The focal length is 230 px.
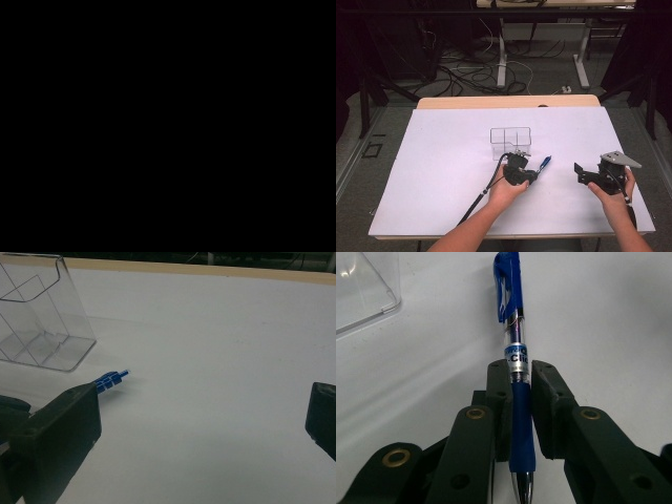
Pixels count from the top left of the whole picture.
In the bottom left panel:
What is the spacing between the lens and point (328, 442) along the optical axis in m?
0.078

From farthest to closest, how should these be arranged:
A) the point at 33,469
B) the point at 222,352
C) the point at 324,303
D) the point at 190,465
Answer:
the point at 324,303 → the point at 222,352 → the point at 190,465 → the point at 33,469

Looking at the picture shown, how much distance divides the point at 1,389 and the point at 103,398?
0.376 feet

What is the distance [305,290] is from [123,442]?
1.088 feet

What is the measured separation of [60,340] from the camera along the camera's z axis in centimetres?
24.3

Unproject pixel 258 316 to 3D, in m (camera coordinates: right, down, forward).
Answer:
(0.119, -0.080, 0.291)

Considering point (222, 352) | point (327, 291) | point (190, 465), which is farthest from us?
point (327, 291)

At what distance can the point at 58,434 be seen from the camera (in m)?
0.066

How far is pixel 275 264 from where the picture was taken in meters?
1.605

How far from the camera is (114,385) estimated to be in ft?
0.773

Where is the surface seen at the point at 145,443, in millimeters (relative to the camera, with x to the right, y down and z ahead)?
(-18, 54, 189)

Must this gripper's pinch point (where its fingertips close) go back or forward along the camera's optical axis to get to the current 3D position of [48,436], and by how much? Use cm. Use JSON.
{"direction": "back", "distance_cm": 4.9}

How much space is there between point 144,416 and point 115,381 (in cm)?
4.6

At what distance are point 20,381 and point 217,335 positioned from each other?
227 millimetres

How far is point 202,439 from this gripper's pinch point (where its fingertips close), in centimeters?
8.7

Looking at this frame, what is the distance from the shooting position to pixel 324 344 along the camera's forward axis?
0.803 feet

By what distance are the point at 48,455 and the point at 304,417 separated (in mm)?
195

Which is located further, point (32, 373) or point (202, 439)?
point (32, 373)

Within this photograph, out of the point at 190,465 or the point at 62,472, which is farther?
the point at 190,465

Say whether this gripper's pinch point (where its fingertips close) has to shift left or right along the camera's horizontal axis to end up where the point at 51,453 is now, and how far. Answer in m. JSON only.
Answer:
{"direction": "left", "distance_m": 0.047}

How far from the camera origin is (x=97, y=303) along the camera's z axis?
0.353 m

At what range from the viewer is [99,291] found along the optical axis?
0.381 m

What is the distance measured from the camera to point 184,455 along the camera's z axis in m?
0.179

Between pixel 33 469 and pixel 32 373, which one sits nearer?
pixel 33 469

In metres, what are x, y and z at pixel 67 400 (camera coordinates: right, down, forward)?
(-0.032, 0.007, 0.075)

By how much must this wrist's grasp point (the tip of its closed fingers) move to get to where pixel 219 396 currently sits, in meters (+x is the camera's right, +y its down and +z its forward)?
(0.034, 0.011, 0.101)

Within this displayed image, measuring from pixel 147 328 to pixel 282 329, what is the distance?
167mm
